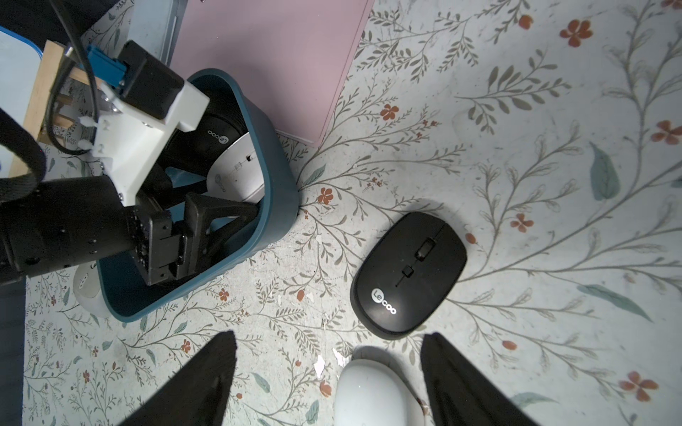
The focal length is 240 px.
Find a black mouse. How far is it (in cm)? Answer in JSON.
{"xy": [410, 269], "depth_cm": 17.0}
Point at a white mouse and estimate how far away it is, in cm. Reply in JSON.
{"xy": [375, 400], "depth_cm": 17.8}
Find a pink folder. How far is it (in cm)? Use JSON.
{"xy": [282, 45], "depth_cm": 25.4}
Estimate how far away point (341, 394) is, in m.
0.192
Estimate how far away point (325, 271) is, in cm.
22.6
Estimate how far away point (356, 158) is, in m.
0.221
